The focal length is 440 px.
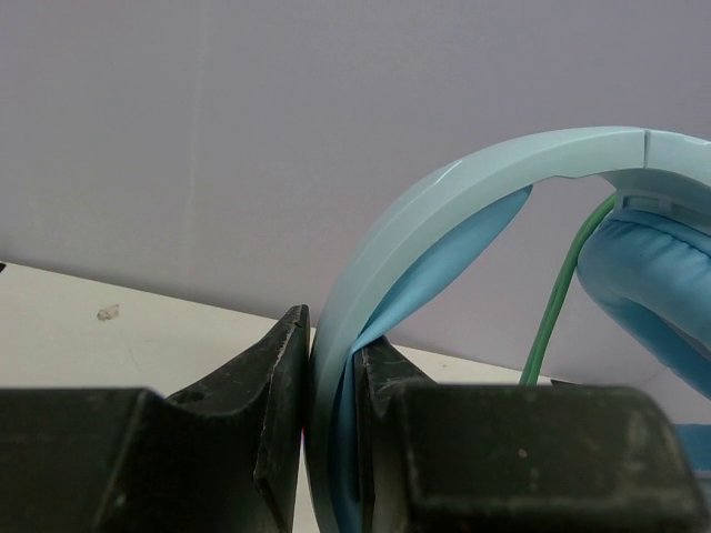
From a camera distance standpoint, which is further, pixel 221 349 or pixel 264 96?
pixel 221 349

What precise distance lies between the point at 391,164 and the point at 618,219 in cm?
37.9

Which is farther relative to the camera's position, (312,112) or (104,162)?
(104,162)

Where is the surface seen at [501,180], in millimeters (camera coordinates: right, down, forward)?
(38, -22, 106)

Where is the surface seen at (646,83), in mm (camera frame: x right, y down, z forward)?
(301, -188, 433)

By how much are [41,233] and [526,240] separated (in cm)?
64.4

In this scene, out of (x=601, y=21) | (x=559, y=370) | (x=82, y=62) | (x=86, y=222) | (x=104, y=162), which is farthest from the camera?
(x=559, y=370)

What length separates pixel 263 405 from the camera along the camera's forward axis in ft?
0.242

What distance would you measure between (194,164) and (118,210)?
0.130m

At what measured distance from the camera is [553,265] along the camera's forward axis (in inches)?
23.57

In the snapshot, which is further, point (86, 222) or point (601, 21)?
point (86, 222)

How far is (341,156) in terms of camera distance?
1.631 feet

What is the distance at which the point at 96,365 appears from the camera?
536 millimetres

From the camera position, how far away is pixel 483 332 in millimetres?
695

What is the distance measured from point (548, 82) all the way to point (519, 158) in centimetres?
40.2

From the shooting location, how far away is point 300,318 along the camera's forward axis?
0.424 feet

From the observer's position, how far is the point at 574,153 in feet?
0.355

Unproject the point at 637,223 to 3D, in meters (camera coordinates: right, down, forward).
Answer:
(0.092, -0.015, 0.136)

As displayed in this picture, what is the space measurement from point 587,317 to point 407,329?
27.6 centimetres

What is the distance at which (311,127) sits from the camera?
47.5 cm

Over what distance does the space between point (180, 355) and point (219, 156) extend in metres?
0.269

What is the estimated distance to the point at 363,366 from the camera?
98 millimetres

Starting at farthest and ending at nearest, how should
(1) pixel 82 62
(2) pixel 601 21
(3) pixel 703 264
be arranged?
(1) pixel 82 62 > (2) pixel 601 21 > (3) pixel 703 264
